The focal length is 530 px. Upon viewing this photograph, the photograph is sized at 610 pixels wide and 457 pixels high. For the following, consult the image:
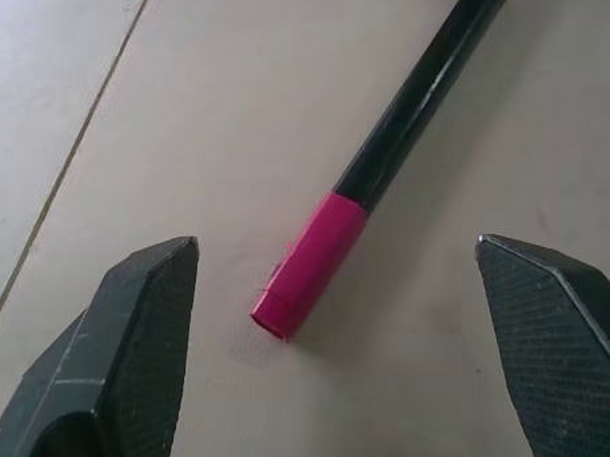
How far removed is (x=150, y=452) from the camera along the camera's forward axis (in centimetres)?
6.9

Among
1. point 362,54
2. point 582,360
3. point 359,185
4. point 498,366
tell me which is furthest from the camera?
point 362,54

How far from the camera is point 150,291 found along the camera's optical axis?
7.5cm

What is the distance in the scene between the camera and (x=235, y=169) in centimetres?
13.2

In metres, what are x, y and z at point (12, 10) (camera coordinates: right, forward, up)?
(-0.101, 0.176, 0.075)

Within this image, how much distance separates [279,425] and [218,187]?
5.8 centimetres

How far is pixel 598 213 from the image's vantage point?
0.366ft

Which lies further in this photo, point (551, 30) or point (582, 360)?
point (551, 30)

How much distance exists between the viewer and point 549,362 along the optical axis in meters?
0.08

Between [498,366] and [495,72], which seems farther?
[495,72]

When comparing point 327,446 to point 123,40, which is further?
point 123,40

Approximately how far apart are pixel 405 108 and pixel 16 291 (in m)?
0.10

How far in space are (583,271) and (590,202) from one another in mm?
45

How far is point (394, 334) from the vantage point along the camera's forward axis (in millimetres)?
108

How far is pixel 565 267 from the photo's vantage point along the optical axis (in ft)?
0.25

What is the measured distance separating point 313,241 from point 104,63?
91mm

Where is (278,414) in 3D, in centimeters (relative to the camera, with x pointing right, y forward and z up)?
(-0.6, 10.4, -3.7)

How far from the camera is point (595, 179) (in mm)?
117

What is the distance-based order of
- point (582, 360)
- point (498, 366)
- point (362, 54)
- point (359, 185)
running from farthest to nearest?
point (362, 54) > point (359, 185) > point (498, 366) > point (582, 360)

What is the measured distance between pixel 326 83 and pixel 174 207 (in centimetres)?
5.2

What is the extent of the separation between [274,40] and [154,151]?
48 mm

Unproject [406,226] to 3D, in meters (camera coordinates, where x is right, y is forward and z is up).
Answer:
(0.023, 0.120, 0.000)

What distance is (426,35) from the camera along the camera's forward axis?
0.478 ft
